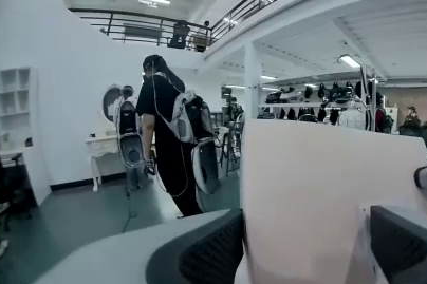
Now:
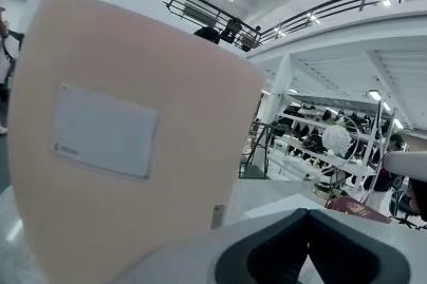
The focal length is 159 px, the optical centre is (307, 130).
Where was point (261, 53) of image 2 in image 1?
[219, 49]
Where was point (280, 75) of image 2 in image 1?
[249, 66]
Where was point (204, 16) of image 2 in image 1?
[147, 30]
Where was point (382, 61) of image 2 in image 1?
[346, 25]
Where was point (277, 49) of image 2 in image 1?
[235, 40]
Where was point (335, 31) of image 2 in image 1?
[292, 7]
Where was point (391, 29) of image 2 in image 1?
out of view
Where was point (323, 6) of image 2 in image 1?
out of view
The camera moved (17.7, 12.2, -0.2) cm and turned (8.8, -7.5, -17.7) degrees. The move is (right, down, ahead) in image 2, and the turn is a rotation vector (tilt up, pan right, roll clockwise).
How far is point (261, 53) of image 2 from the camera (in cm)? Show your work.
Match in image 1: (219, 49)
Lens distortion: too large to triangulate
Estimated depth ~ 401.2 cm
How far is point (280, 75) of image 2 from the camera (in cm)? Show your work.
Match in image 1: (249, 66)
Lens distortion: too large to triangulate
Estimated depth ~ 312.5 cm
